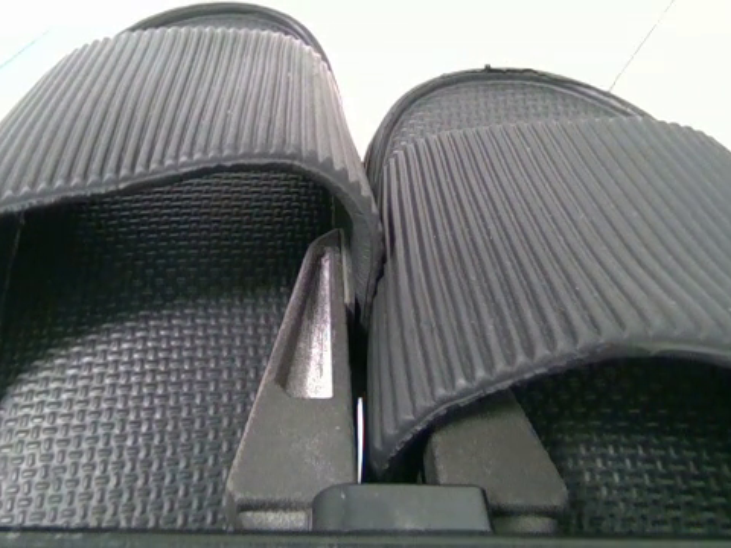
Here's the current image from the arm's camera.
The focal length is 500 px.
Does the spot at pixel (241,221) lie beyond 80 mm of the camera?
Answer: yes
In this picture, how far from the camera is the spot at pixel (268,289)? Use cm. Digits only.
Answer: 11.8
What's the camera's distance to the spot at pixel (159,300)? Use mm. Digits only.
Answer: 115
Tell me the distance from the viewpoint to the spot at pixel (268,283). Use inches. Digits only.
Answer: 4.7
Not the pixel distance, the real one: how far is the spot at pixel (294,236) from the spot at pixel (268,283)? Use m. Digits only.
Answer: 0.014
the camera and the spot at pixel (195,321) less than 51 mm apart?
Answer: no
